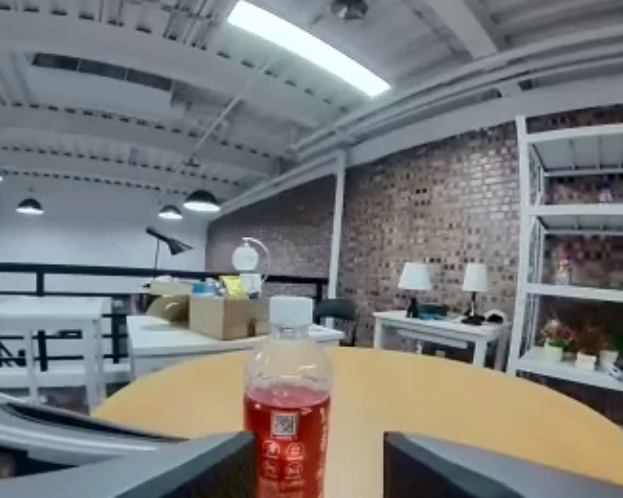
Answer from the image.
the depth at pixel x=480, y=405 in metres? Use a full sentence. From where the picture was taken, pixel x=480, y=405 is about 0.50 m away.
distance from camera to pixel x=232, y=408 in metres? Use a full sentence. The range from the camera to pixel x=232, y=408 is 0.46 m.
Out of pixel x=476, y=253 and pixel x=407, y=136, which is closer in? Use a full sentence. In the comparison between pixel x=476, y=253 and pixel x=407, y=136, the closer to the camera is pixel x=476, y=253.
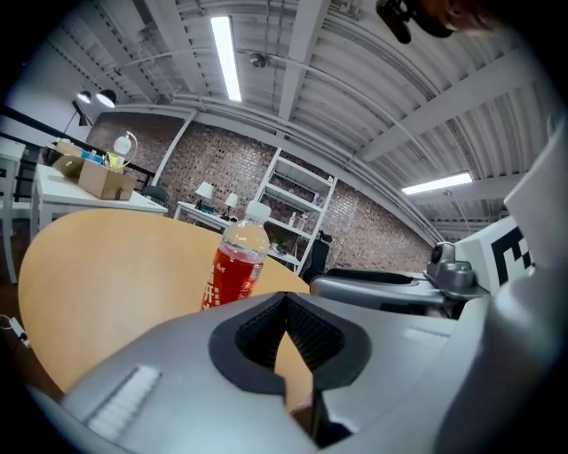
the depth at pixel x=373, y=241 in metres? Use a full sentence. From where the picture was taken, pixel x=373, y=241 is about 2.72 m away.
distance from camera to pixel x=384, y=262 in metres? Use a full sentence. The range from the camera to pixel x=384, y=262 is 2.79 m.
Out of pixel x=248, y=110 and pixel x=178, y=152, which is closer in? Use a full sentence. In the comparison between pixel x=248, y=110 and pixel x=178, y=152, the closer to the camera is pixel x=248, y=110.
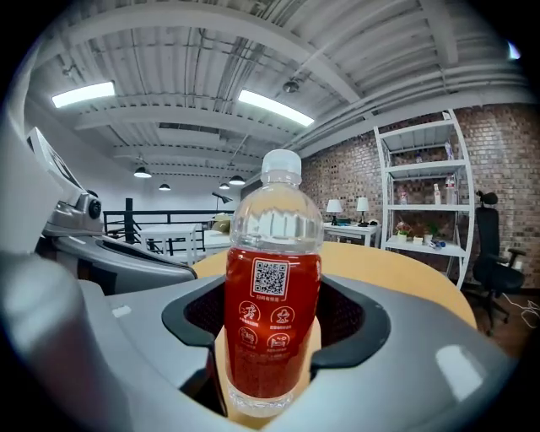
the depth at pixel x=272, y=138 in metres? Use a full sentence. From where the picture was taken, pixel x=272, y=138 is about 2.77 m away.
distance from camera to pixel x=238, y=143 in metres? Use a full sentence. The range from the camera to pixel x=238, y=143 is 3.13 m.
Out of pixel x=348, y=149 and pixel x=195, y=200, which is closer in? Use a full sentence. In the comparison between pixel x=348, y=149 and pixel x=195, y=200, the closer to the camera is pixel x=348, y=149.
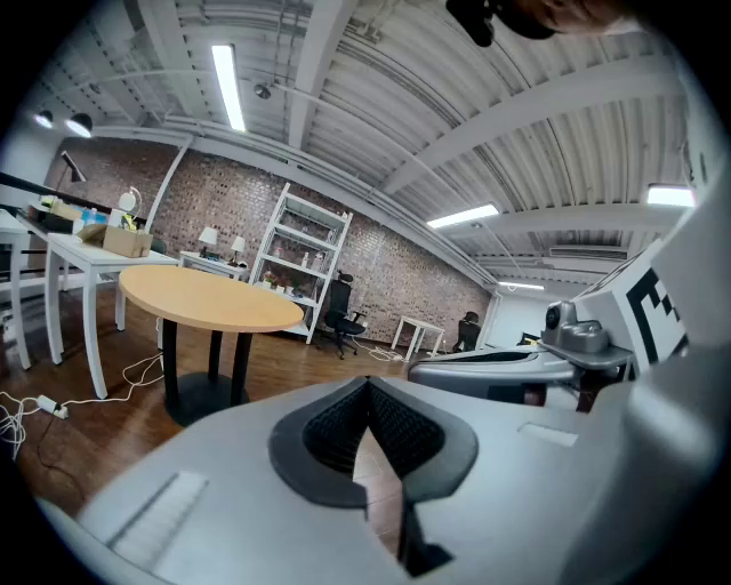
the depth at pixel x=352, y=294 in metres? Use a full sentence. From where the picture was taken, pixel x=352, y=294 is about 3.18 m away.
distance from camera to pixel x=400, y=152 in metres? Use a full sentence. The range from the camera to pixel x=400, y=152 is 1.99 m.
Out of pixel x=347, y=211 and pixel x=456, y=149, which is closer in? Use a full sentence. In the comparison between pixel x=347, y=211 and pixel x=456, y=149, the closer to the camera is pixel x=456, y=149.
